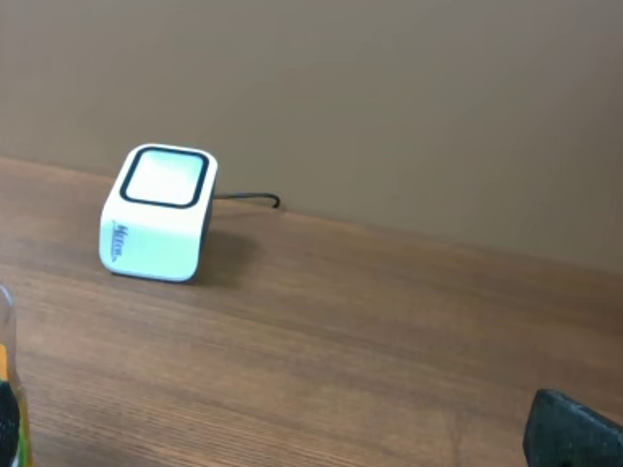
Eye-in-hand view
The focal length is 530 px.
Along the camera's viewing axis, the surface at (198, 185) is 48 centimetres out.
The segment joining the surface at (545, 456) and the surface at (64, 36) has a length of 65 centimetres.
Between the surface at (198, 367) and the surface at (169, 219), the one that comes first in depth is the surface at (198, 367).
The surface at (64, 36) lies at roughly 59 centimetres from the camera.
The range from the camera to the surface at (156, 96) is 61 centimetres.
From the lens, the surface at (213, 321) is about 43 centimetres away.
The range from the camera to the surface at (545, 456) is 9 centimetres.
